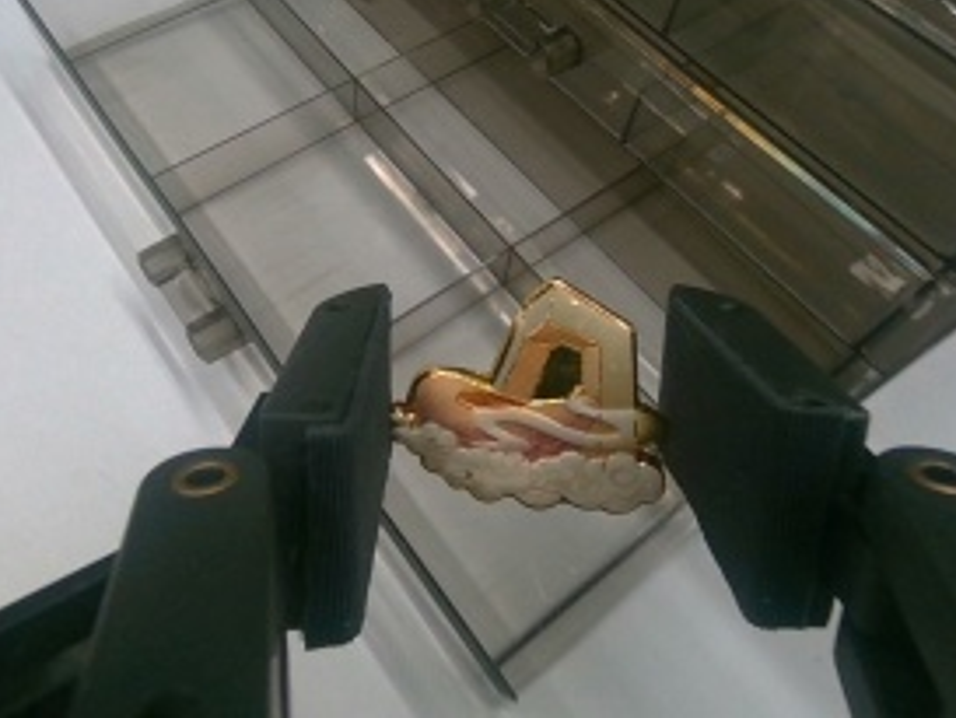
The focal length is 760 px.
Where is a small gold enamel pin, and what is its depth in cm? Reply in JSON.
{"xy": [537, 432], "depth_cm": 8.5}
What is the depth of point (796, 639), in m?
0.168
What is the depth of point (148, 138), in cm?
22.8
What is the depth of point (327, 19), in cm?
26.0
